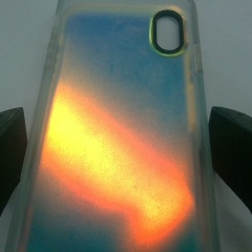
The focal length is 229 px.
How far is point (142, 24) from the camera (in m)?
0.106
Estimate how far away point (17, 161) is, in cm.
8.1
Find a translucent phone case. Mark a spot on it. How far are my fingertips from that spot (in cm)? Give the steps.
Where the fingertips would meet: pixel (118, 139), depth ~ 11.2 cm
Translucent phone case: pixel (122, 137), depth ~ 8.7 cm
Forward = object depth - fingertip depth = 8.7 - 11.2 = -2.5 cm
Right of the fingertips ~ -0.1 cm
Down from the fingertips ~ -0.2 cm
Total distance = sqrt(forward**2 + right**2 + down**2) = sqrt((-2.5)**2 + (-0.1)**2 + (-0.2)**2) = 2.5 cm
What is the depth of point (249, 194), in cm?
7.0
